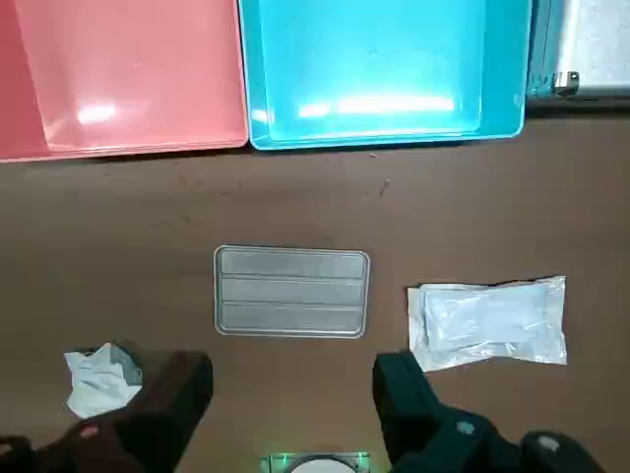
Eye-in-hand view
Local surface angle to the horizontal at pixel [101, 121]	0°
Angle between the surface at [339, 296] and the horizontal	1°
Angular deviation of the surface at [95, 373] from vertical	85°
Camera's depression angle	77°
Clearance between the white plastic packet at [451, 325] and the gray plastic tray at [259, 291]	6 centimetres
